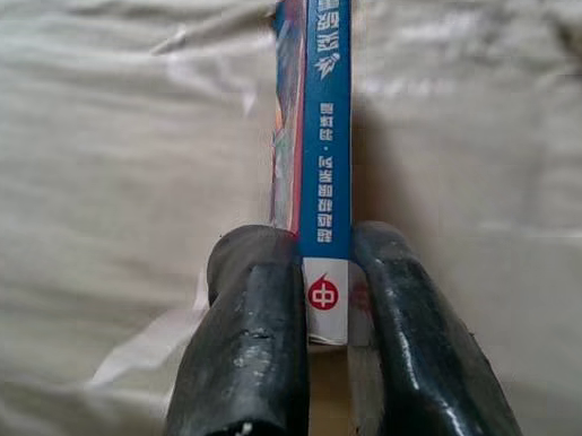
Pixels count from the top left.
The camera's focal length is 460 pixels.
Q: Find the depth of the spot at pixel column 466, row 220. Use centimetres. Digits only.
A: 24.3
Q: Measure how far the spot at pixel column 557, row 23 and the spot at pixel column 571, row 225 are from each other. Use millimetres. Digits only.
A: 166
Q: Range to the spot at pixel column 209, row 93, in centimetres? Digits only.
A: 28.7
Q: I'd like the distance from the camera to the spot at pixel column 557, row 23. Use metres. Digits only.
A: 0.319
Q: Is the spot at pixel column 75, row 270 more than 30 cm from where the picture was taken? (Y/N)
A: N
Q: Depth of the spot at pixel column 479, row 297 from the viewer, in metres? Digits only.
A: 0.221
